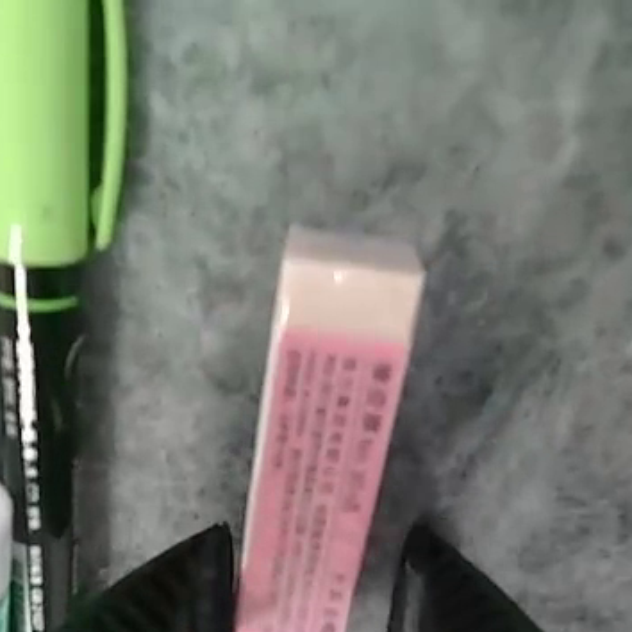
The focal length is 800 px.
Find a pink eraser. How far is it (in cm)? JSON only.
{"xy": [329, 449], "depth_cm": 9.7}
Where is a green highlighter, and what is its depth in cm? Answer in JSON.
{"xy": [41, 125], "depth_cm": 8.7}
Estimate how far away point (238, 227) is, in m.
0.099
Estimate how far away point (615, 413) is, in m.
0.109
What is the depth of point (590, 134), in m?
0.092
